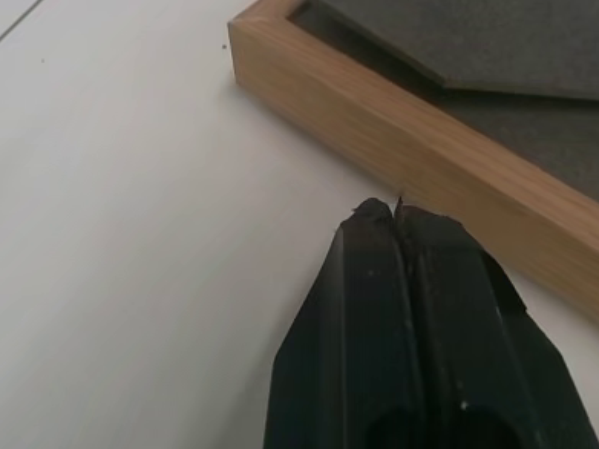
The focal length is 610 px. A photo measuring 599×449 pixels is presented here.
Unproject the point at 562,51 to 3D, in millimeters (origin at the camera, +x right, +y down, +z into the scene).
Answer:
(54, -36, 119)

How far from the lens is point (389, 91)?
4.76 inches

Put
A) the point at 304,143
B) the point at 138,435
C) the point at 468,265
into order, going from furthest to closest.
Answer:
the point at 304,143 > the point at 138,435 > the point at 468,265

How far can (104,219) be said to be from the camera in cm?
13.5

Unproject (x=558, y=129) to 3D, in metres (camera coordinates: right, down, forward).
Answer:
(0.051, -0.019, 0.114)

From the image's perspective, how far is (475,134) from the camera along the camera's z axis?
0.115m

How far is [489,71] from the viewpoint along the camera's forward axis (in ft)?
0.380

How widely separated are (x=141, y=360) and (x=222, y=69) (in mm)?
76

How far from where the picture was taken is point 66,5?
168 millimetres

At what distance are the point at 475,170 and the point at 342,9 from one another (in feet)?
0.145

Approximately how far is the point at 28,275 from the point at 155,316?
0.094ft

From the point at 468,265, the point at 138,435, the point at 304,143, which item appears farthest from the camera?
the point at 304,143

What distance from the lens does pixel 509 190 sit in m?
0.109

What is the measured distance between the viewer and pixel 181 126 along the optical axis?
0.482 feet

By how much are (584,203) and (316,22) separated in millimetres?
68

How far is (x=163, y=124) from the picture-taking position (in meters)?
0.147

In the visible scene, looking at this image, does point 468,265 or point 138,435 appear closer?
point 468,265

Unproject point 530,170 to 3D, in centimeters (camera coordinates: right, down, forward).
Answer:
(4.3, -1.0, 11.0)

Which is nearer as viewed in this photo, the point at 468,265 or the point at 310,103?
the point at 468,265

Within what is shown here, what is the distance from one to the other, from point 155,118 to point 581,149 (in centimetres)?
9.7

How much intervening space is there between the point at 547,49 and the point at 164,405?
10.2 cm

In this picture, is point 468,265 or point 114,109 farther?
point 114,109

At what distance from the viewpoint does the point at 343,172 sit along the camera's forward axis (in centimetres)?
13.9
